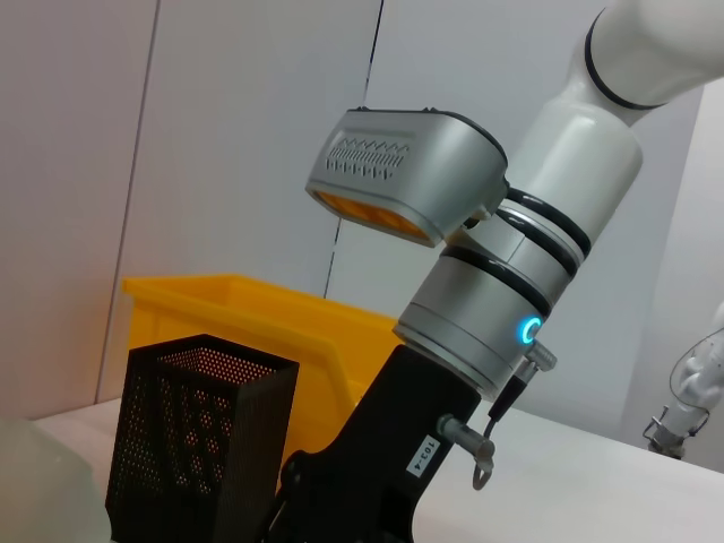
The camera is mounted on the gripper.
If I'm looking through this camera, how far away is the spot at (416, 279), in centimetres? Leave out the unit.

90.3

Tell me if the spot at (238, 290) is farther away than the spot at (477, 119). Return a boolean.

false

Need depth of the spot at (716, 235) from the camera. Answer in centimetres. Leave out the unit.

225.3

